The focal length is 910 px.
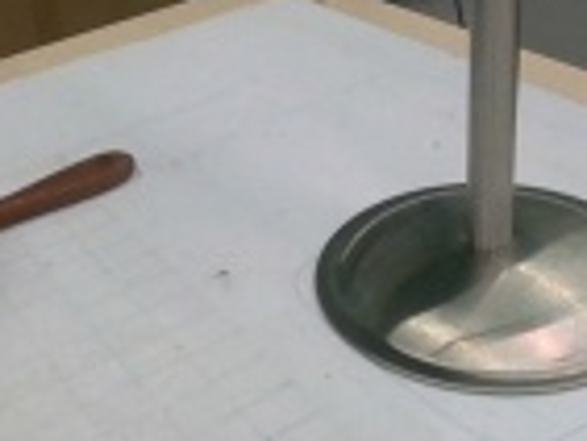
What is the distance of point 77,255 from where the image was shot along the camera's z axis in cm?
43.7

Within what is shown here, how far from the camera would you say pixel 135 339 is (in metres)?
0.380

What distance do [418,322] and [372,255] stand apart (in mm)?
52

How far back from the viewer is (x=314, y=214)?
0.454 meters

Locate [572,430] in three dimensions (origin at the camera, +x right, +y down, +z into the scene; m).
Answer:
(0.095, 0.073, 0.324)

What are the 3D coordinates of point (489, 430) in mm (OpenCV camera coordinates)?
(67, 74, 326)

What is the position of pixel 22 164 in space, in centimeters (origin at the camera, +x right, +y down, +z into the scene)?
(-16.1, -3.3, 52.4)

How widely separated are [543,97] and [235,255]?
22.6cm

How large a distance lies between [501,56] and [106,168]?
0.233m

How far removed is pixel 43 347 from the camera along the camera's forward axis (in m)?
0.378

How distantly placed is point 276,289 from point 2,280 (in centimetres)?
13.3

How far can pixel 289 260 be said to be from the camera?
423 mm

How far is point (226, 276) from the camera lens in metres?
0.415

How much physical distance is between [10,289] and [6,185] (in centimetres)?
10.4

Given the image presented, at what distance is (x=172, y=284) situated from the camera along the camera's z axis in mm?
411

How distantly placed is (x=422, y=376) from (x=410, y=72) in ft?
0.947

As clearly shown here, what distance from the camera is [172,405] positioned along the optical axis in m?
0.345

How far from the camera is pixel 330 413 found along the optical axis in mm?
336
